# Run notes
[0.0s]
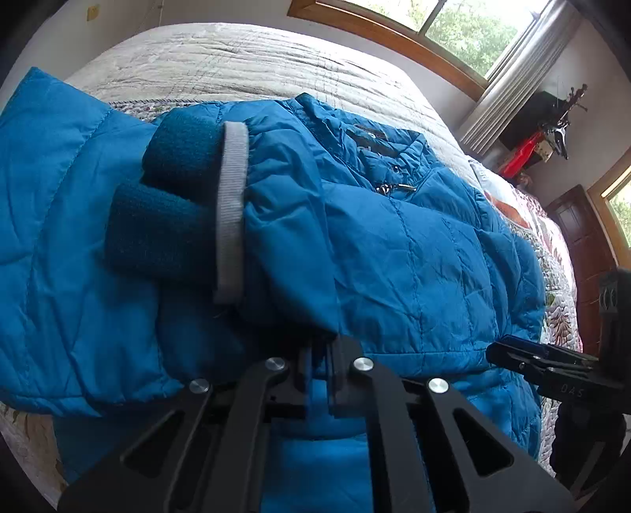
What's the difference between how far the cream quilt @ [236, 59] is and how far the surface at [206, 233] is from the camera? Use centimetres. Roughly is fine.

22 centimetres

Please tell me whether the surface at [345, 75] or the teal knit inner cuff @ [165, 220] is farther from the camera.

The surface at [345, 75]

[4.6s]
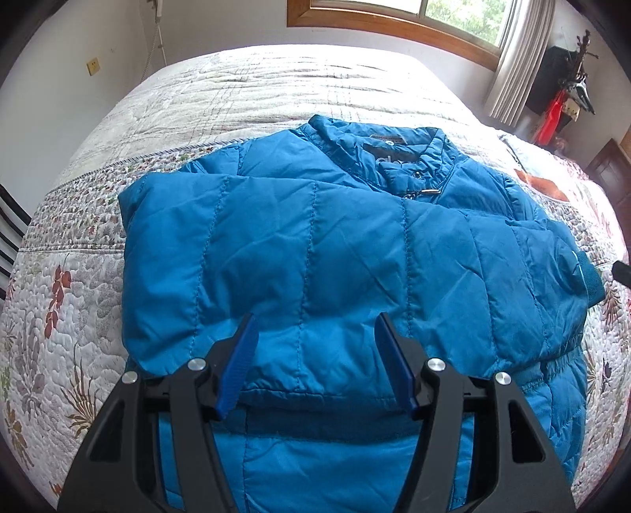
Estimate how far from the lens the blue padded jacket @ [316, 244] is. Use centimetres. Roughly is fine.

15 centimetres

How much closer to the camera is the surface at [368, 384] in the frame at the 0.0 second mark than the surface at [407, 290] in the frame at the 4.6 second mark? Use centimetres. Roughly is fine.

8 centimetres

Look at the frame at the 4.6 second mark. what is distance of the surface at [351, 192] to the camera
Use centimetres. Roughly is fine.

17 centimetres

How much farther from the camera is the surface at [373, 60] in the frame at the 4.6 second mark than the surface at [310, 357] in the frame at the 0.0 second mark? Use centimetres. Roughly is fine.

42 centimetres

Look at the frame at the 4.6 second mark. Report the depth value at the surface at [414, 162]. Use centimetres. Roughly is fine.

24 centimetres

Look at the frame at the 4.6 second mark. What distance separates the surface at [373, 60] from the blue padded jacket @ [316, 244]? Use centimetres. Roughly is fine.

68 centimetres

